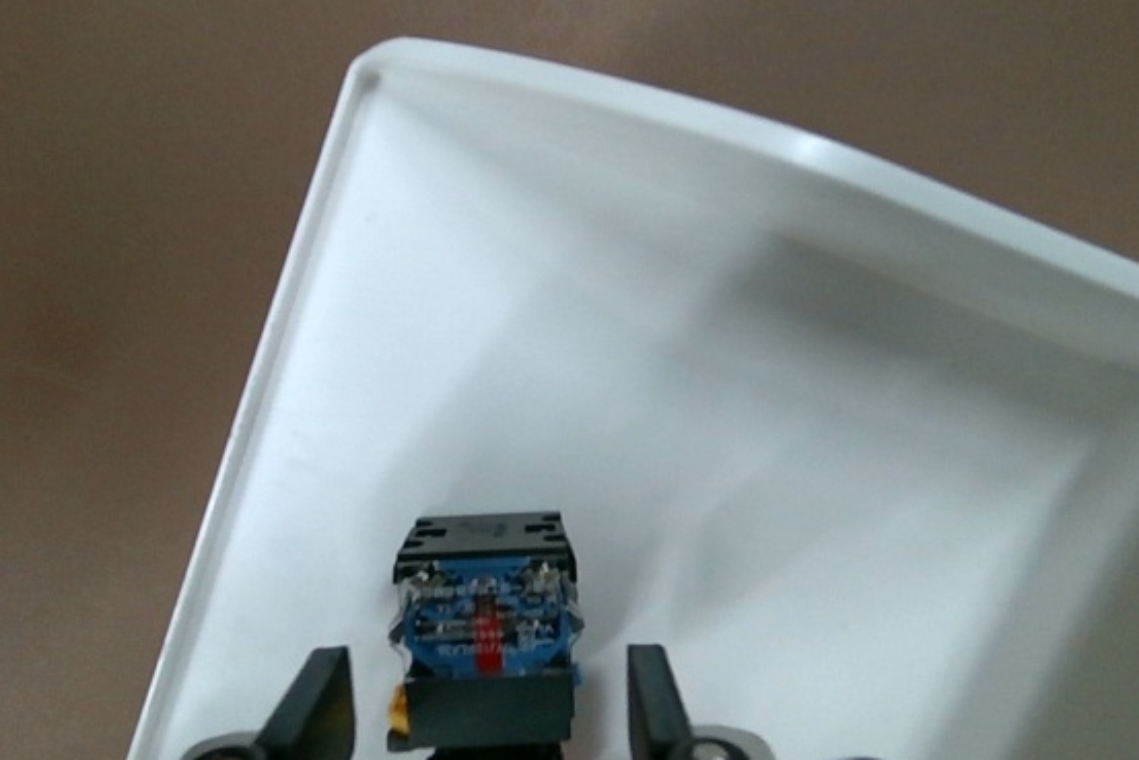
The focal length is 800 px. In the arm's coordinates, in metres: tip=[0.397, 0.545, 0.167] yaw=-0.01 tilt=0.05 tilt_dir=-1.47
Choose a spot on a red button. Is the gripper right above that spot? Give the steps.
Red button: at (487, 664)
Spot straight below the gripper: (487, 682)
Gap right in the picture ≈ 0.001 m
Gap up in the picture ≈ 0.011 m
Picture right, in the arm's axes = (cos(yaw), sin(yaw)) = (cos(-0.01), sin(-0.01)) = (1.000, -0.010)
Picture up, in the arm's axes = (-sin(yaw), cos(yaw)) = (0.010, 1.000)
Move = gap right × picture right + gap up × picture up = 0.001 × (1.000, -0.010) + 0.011 × (0.010, 1.000) = (0.001, 0.011) m
New position = tip + move = (0.397, 0.545) + (0.001, 0.011) = (0.398, 0.556) m
Distance to move = √(0.001² + 0.011²) = 0.011 m
Lined up (within 0.02 m)? 0.011 < 0.02, so yes
